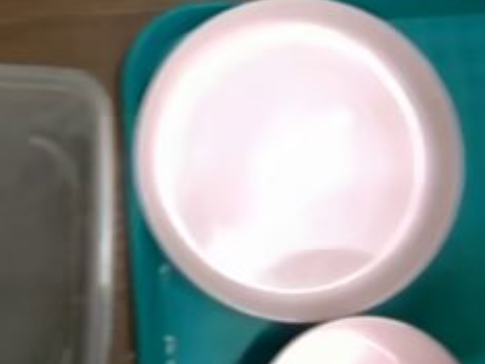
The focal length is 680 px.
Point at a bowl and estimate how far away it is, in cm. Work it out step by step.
Pixel: (298, 140)
Endpoints: (136, 160), (461, 160)
Size in pixels = 461 - 136 = 325 px
Actual size: about 18.8 cm
Depth = focal length * actual size / size in pixels = 680 * 18.8 / 325 = 39.3 cm
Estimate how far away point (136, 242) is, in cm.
38.7
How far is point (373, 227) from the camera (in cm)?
39.8
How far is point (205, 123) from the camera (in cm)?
40.3
